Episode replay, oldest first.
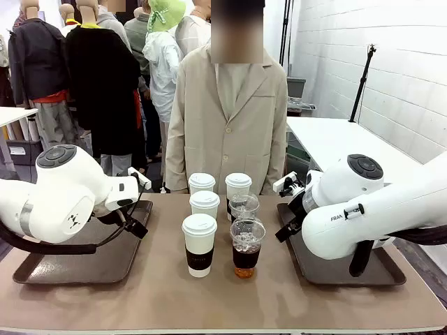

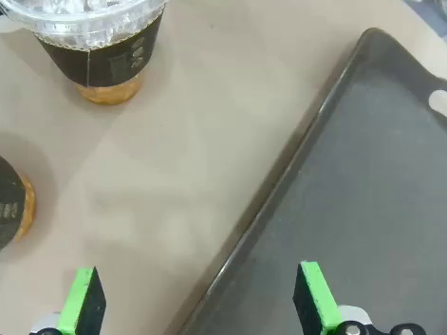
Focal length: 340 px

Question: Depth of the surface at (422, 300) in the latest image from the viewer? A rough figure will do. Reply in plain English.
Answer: 11in, roughly.

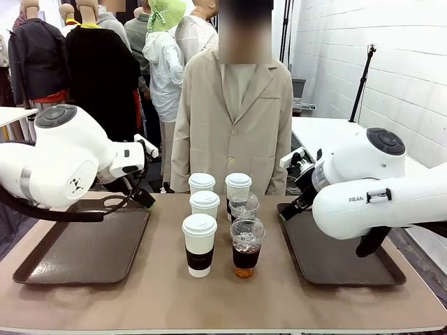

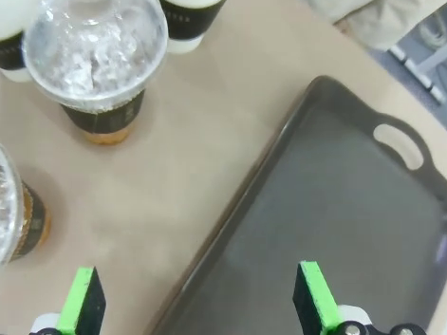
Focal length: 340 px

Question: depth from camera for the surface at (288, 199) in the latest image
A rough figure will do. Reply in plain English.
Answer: Roughly 14in from the viewpoint.

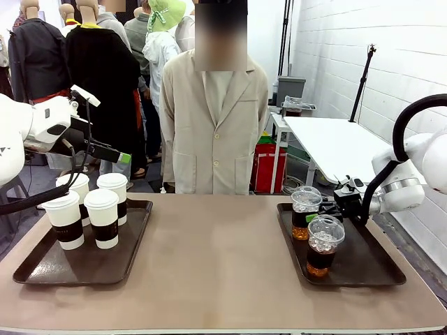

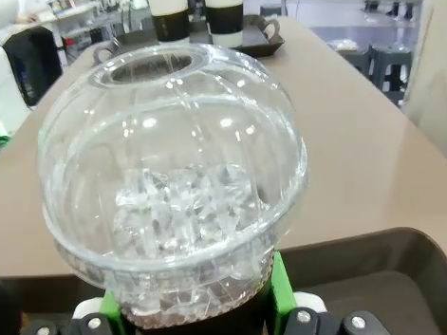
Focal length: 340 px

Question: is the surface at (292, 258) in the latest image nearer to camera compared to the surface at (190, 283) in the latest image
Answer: No

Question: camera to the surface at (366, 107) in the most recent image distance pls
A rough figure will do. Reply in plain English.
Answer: The depth is 17in.

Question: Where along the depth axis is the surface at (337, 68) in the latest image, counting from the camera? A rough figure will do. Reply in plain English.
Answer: The camera is 22in from the surface at (337, 68) in the latest image.

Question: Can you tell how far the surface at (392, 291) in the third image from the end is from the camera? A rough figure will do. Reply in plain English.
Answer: Looks like 14in.

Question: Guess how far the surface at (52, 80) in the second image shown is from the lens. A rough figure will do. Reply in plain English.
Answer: I'd estimate 9in.

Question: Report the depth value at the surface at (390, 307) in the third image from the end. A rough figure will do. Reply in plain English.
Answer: It's roughly 14in from the lens.

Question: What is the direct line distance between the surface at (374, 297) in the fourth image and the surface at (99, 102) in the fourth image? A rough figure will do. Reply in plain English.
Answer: Best guess: 14in.

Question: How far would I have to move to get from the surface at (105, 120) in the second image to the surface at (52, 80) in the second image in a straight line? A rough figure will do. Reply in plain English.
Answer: That's roughly 2in.

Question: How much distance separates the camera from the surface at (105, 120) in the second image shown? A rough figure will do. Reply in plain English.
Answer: That's 10in.

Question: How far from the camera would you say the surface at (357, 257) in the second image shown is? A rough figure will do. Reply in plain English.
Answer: That's 11in.

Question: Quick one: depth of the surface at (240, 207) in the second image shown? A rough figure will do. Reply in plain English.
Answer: Roughly 10in from the viewpoint.

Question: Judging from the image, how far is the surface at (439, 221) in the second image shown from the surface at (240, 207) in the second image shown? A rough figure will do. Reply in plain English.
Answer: Roughly 8in.

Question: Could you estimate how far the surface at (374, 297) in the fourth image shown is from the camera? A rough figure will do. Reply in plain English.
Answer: It's about 14in away.

